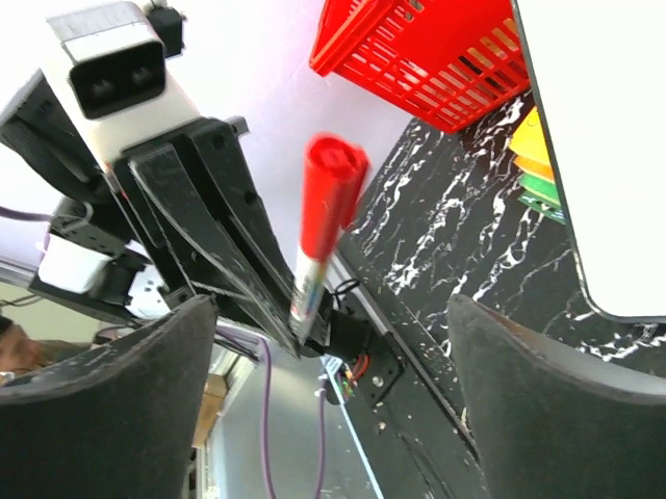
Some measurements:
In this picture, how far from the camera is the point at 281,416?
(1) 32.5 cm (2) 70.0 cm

2

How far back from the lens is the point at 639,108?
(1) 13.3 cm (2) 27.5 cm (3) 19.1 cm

2

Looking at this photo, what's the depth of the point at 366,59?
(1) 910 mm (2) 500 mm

2

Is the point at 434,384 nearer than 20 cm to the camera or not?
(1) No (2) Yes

1

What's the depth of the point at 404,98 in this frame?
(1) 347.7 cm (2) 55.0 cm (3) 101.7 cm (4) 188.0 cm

2

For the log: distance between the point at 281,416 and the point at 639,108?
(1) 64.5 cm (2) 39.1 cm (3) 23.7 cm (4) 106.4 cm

1

